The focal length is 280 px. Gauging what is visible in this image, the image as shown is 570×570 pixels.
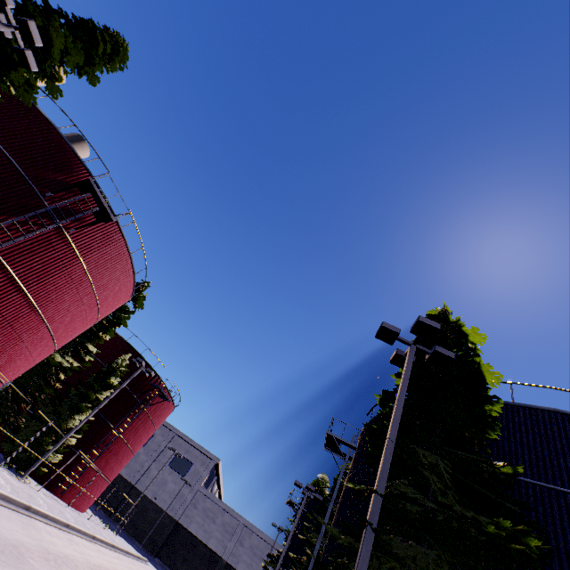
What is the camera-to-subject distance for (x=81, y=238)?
1680 cm

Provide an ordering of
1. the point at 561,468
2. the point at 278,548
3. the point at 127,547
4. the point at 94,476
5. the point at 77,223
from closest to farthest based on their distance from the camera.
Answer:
the point at 561,468
the point at 77,223
the point at 94,476
the point at 127,547
the point at 278,548

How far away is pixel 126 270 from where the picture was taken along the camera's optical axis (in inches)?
803

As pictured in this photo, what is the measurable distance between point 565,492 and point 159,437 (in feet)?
207

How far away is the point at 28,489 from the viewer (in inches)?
725

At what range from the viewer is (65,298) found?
17141 millimetres

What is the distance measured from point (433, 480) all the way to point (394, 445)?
1.45 meters

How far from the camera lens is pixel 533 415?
1116 cm

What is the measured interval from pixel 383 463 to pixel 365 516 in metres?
3.37

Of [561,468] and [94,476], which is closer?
[561,468]

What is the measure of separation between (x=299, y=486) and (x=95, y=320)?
20.6 metres

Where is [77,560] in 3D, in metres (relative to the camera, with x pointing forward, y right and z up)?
(13.36, -9.71, -12.92)

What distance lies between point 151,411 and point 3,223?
25.1m

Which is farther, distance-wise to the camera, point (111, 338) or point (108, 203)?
point (111, 338)

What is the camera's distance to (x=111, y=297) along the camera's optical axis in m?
20.7

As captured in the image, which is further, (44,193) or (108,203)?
(108,203)

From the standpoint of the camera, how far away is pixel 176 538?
161 ft

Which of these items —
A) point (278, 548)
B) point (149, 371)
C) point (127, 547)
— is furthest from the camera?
point (278, 548)

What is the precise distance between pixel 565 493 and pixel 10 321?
80.2 feet

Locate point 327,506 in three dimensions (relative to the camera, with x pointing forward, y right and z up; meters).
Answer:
(23.36, 3.47, -18.14)

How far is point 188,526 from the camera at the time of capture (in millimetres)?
47469

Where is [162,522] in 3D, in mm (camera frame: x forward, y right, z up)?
(47469, -20397, -39533)

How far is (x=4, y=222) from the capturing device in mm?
13594
